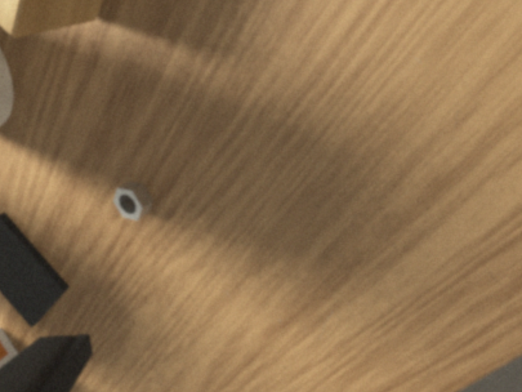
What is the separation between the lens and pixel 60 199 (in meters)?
0.244

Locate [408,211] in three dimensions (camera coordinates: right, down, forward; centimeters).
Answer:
(4.5, 0.4, 15.8)

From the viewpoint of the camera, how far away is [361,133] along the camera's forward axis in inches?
6.09

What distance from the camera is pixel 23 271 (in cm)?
27.8

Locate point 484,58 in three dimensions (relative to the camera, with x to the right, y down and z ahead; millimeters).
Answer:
(56, -35, 128)

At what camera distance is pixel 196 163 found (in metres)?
0.193

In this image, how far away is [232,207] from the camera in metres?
0.194

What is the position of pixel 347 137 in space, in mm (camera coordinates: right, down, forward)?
(26, -18, 158)

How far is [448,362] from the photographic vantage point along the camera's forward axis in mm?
176

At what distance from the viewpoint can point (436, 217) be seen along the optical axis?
0.154 m

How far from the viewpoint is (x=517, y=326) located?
15.7 centimetres

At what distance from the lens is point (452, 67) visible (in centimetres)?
13.3
